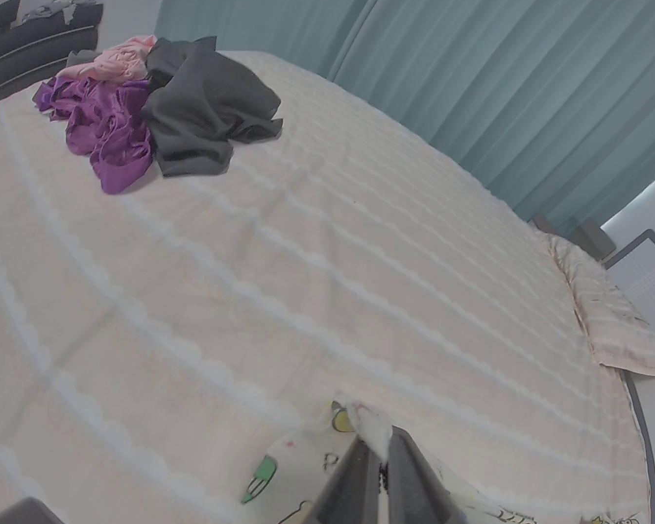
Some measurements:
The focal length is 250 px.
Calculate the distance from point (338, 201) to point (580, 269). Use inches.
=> Measured point to point, point (338, 201) and point (580, 269) are 37.0in apart.
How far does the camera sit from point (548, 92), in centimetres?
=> In this image, the depth of point (548, 92) is roughly 80.9cm.
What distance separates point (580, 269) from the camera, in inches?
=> In this image, the depth of point (580, 269) is roughly 25.3in.
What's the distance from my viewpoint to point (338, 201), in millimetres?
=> Point (338, 201) has a depth from the camera of 382mm.
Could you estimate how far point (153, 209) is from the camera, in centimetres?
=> The z-distance from the camera to point (153, 209) is 25.2cm.
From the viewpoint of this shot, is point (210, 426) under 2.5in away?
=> No
